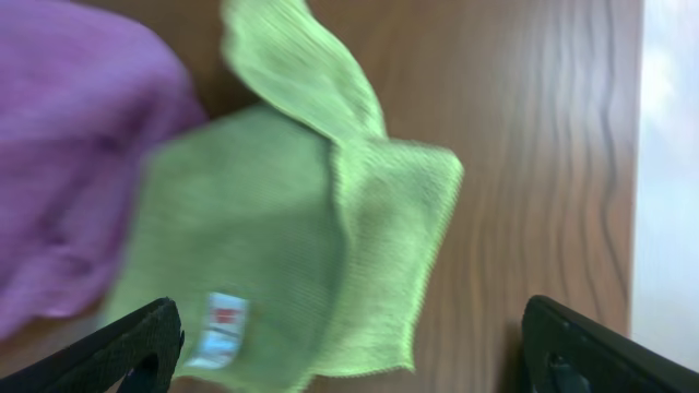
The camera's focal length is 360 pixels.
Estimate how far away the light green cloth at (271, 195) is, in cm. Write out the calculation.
Physical size ≈ 16.7 cm
Opposite edges: (149, 164), (440, 239)
Size in pixels = √((440 - 149)² + (239 - 164)²) = 301 px
Depth = focal length · physical size / size in pixels = 360 · 16.7 / 301 = 20.0 cm
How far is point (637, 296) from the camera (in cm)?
21.7
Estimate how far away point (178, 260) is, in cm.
19.2
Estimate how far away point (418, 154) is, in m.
0.188
